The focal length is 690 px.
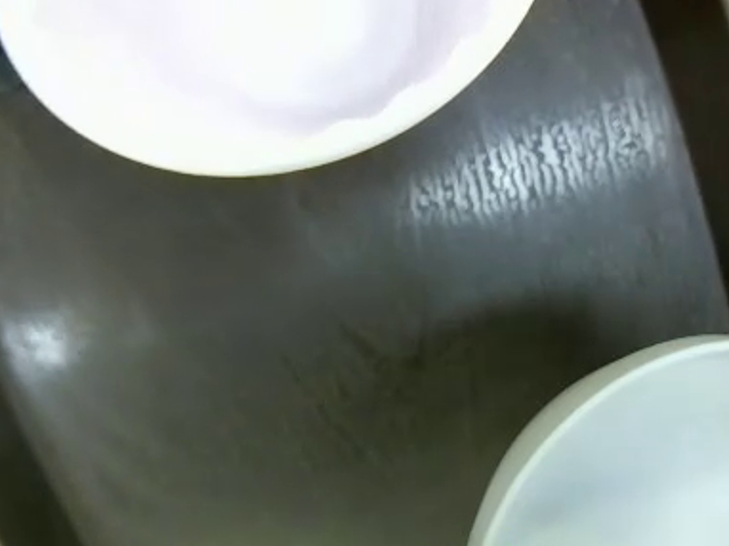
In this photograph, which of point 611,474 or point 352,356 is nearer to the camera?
point 611,474

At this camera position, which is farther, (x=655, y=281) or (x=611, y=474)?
(x=655, y=281)

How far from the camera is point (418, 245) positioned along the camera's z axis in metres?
0.21

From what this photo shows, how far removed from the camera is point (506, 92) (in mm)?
201

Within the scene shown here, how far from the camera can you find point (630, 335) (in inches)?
8.49

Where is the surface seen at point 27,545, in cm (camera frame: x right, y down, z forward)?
(-12.0, 9.2, 21.0)

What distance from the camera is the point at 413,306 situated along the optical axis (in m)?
0.21

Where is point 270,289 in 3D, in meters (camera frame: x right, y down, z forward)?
(-0.029, 0.005, 0.210)

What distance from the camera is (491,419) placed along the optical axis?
0.22 metres

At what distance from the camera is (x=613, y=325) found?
214 mm

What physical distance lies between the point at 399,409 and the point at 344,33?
0.381 feet

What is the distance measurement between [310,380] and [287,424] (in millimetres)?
17

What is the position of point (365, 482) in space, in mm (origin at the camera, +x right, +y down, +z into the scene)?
(0, 68, 219)

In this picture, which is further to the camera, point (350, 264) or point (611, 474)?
point (350, 264)

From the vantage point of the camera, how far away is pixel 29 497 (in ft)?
0.70

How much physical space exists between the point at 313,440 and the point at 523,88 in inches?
5.03

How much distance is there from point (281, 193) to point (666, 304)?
12.9cm

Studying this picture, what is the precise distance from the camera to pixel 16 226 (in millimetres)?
208

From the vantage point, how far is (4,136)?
0.20 meters

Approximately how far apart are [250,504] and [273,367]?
49 mm

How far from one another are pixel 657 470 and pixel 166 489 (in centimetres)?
15.6
